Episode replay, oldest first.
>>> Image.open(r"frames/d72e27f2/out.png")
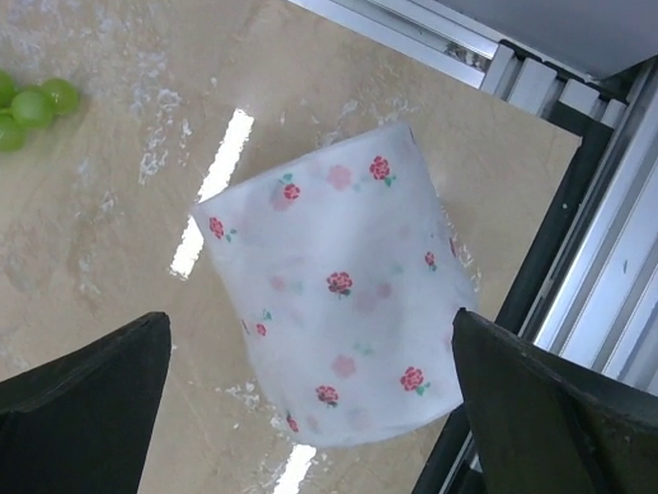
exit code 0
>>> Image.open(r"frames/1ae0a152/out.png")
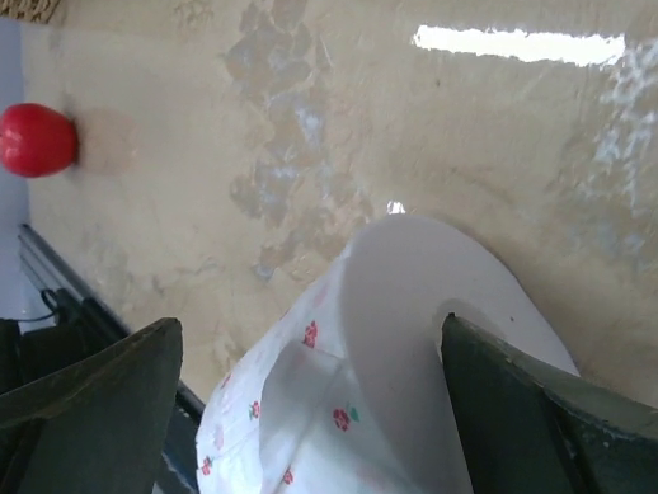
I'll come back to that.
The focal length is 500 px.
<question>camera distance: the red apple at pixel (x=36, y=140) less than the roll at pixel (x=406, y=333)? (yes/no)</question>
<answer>no</answer>
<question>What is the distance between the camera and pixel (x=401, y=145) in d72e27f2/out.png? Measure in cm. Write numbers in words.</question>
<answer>nineteen centimetres</answer>
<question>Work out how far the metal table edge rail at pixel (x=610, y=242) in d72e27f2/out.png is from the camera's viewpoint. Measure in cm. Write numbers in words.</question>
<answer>thirty centimetres</answer>
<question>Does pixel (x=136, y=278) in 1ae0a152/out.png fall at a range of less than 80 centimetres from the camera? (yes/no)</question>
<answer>yes</answer>
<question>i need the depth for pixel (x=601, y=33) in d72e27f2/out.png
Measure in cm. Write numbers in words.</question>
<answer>twenty-eight centimetres</answer>
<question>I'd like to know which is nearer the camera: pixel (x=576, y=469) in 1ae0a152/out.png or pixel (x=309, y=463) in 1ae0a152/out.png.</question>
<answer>pixel (x=576, y=469) in 1ae0a152/out.png</answer>
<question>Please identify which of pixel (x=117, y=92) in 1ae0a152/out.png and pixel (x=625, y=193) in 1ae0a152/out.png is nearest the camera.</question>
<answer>pixel (x=625, y=193) in 1ae0a152/out.png</answer>
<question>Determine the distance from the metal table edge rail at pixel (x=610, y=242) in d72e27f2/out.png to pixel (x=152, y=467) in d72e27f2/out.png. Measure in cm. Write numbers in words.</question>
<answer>thirty-one centimetres</answer>
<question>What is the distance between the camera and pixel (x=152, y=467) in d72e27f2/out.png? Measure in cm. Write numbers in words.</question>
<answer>thirty centimetres</answer>
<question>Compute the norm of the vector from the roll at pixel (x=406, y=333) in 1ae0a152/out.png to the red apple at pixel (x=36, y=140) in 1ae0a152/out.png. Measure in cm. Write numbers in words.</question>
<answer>forty-nine centimetres</answer>
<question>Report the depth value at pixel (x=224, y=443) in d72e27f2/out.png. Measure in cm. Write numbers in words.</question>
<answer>thirty centimetres</answer>
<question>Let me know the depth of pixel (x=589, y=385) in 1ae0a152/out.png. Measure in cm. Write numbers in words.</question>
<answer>nine centimetres</answer>
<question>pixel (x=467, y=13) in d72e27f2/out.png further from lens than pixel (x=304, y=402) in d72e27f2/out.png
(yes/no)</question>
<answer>yes</answer>
